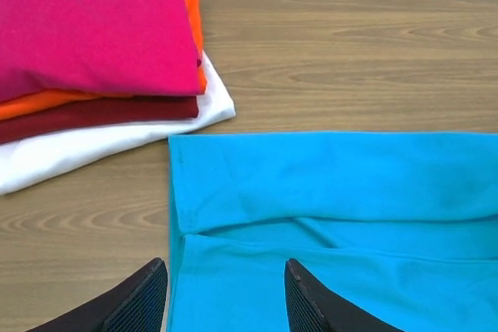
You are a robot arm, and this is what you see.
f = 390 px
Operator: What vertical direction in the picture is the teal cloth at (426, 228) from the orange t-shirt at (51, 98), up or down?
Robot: Down.
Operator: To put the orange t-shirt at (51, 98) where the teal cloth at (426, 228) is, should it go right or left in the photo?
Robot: Right.
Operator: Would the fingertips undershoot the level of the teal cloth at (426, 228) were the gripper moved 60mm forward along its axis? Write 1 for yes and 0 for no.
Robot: 1
